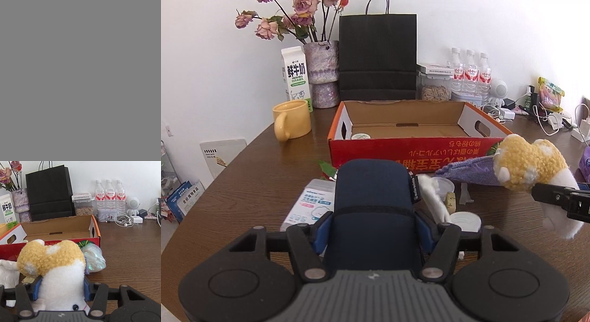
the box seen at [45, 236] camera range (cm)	50
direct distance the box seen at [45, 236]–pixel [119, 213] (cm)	43
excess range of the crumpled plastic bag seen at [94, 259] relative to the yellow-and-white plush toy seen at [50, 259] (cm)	12
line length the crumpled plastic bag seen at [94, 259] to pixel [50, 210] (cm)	50
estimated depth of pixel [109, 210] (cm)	60
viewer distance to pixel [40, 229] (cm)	51
